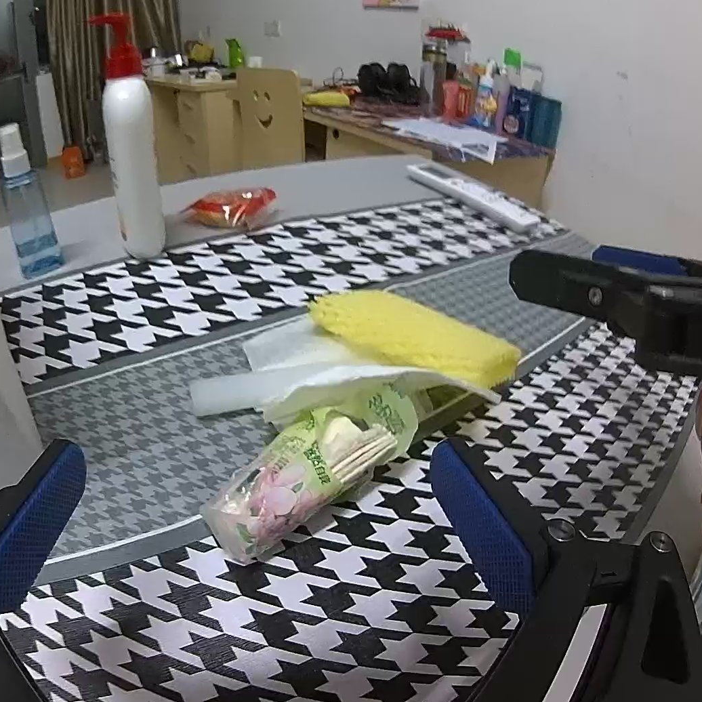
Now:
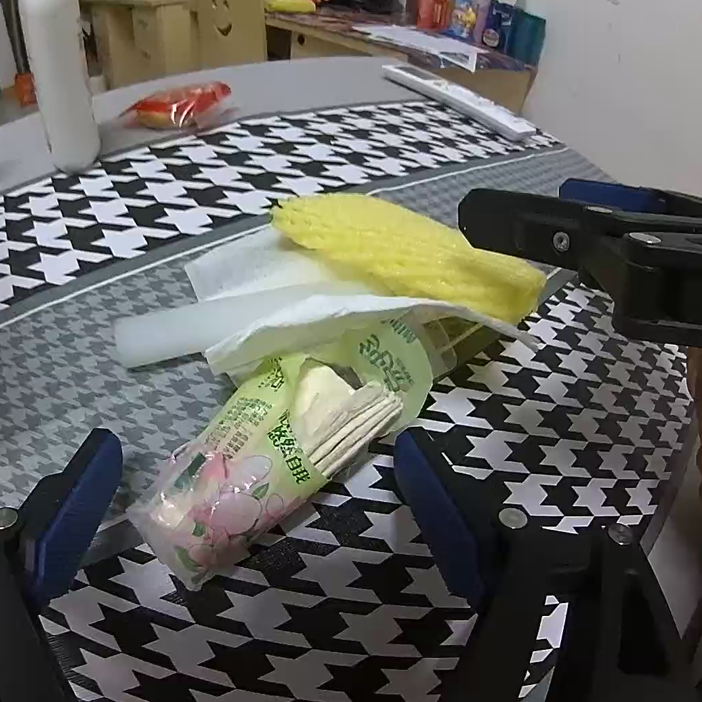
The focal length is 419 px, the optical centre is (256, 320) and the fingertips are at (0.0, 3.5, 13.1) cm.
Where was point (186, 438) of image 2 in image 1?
[241, 466]
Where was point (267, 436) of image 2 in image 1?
[303, 455]
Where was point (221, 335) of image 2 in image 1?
[271, 392]
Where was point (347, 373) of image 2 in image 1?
[359, 422]
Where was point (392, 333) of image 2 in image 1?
[390, 392]
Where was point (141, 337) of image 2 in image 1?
[210, 394]
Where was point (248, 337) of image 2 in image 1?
[291, 393]
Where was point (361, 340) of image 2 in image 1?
[369, 398]
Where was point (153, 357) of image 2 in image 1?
[218, 409]
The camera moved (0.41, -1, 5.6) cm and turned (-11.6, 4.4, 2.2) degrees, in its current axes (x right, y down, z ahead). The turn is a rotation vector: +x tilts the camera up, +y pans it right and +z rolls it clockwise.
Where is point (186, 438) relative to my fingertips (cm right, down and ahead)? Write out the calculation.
In image 1: (241, 466)
Lens distortion: too large to triangulate
Depth by eye ≈ 13.5 cm
Right of the camera ≈ -2.4 cm
Down from the camera ≈ 4.0 cm
Offset = (right, down, depth) - fingertips = (-2.4, 4.0, 13.5) - (0.0, 3.5, 13.1) = (-2.4, 0.5, 0.4) cm
Would closing now pinch that exact spot? maybe
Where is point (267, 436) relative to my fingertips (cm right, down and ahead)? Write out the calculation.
In image 1: (303, 455)
Lens distortion: too large to triangulate
Depth by eye ≈ 9.8 cm
Right of the camera = (x - centre x) × depth / focal length = (267 - 256) × 9.8 / 419 = 0.3 cm
Down from the camera = (y - centre y) × depth / focal length = (436 - 320) × 9.8 / 419 = 2.7 cm
Offset = (right, down, depth) - fingertips = (0.3, 2.7, 9.8) - (0.0, 3.5, 13.1) = (0.3, -0.8, -3.3) cm
Would closing now pinch that exact spot? maybe
